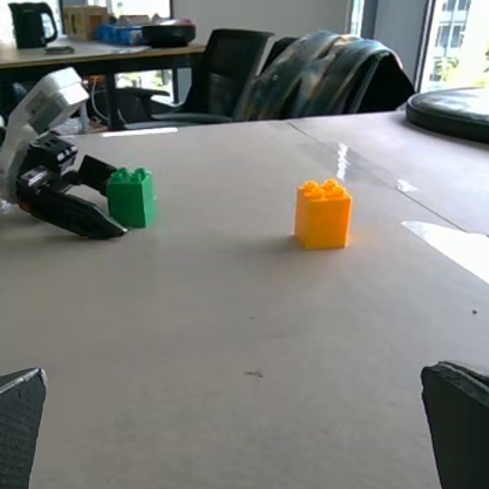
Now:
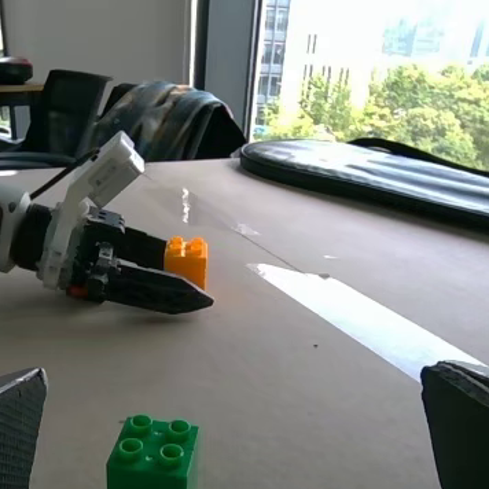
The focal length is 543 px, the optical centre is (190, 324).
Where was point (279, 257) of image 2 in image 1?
[441, 215]
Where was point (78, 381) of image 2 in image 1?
[210, 329]
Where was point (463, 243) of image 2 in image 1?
out of view
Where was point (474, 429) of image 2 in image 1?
on the gripper
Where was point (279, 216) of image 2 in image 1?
[446, 172]
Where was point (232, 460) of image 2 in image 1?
[363, 424]
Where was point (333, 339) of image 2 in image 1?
out of view
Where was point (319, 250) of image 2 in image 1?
out of view
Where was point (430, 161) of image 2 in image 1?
out of view
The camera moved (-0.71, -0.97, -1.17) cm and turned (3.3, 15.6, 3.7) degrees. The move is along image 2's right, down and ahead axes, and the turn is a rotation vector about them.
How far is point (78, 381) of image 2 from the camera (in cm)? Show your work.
Same point in image 1: (210, 329)
Lens distortion: small
With the camera's turn undone = (210, 329) rotated by (-3.3, -15.6, -3.7) degrees = (61, 365)
Disparity in x = 61 - 78 = -17 px
Pixels from centre = 61 - 190 = -129 px
Depth = (focal length * move right - pixels from centre * move ahead) / disparity = (543 * (-0.71) - (-129) * (-1.17)) / (-17) = (-385.53 - 150.93) / (-17) = -536.46 / (-17) = 31.6 cm
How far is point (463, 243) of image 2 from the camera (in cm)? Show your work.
Same point in image 1: out of view, so can't triangulate
Depth by eye ~ 53.3 cm
